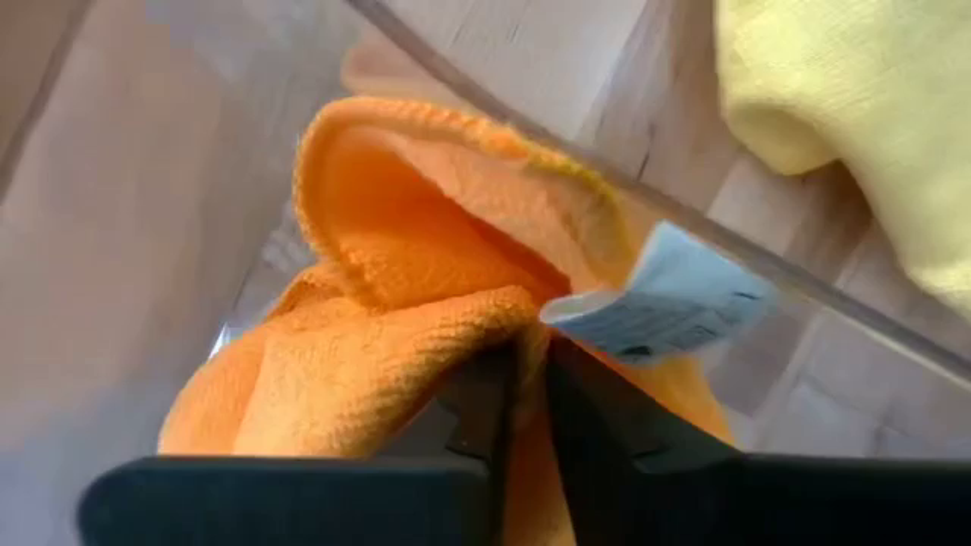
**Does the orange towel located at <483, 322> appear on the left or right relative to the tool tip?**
Left.

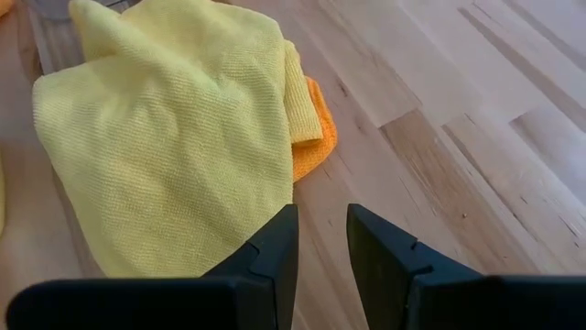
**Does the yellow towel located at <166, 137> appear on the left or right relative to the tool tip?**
Left.

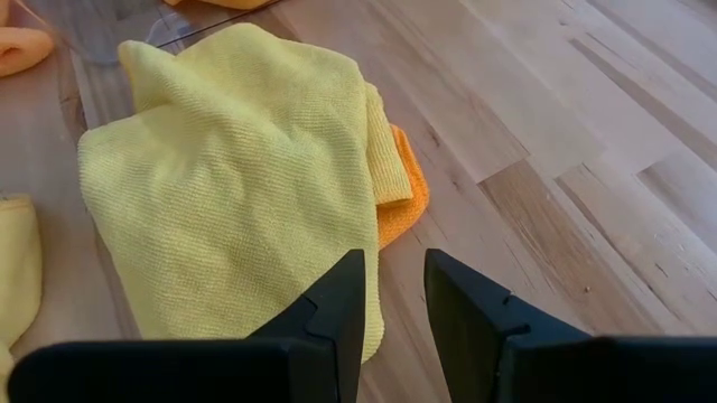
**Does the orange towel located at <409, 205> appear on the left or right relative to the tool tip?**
Right.

